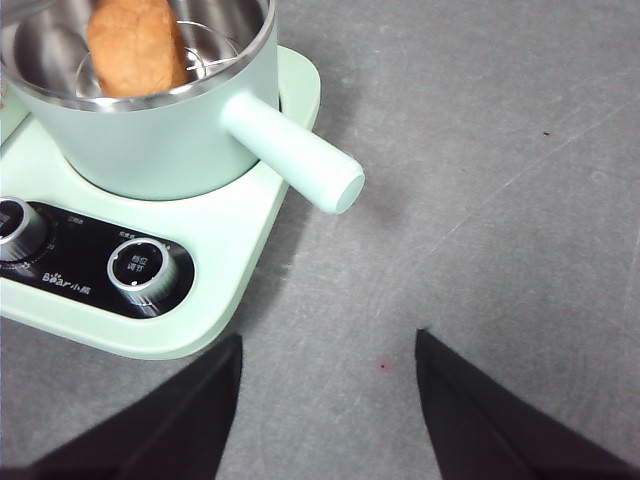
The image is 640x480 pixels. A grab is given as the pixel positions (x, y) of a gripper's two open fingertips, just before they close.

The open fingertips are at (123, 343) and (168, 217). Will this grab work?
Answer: No

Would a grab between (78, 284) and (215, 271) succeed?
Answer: Yes

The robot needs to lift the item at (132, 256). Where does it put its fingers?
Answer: [[98, 303], [190, 247]]

